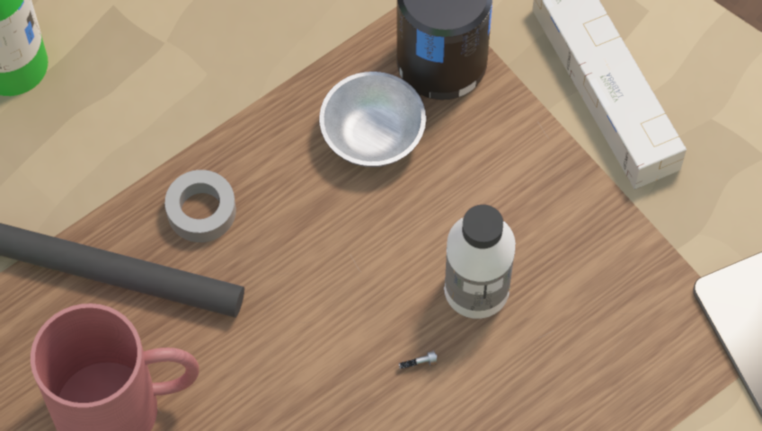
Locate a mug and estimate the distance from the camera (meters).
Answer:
(98, 368), 1.616 meters

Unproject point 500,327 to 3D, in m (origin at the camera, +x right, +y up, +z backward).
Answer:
(0.092, -0.086, -1.634)

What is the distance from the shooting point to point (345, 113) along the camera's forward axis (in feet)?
5.592

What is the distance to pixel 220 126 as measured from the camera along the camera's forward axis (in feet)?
5.606

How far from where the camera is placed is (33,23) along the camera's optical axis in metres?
1.665

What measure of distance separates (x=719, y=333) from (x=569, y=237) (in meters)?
0.139

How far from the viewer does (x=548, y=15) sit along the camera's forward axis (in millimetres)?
1716

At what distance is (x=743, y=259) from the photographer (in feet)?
5.410

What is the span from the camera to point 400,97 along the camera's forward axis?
170.1cm

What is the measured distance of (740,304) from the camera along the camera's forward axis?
163.2 centimetres

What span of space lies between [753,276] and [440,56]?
296 mm

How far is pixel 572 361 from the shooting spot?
1.622 m

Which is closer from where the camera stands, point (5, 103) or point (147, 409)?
point (147, 409)

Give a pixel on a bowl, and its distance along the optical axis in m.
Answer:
(372, 118), 1.706 m

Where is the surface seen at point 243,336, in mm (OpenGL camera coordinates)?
(-105, -93, -1631)

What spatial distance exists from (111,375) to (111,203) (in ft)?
0.483

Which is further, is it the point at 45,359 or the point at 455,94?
the point at 455,94

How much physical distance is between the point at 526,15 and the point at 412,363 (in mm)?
324
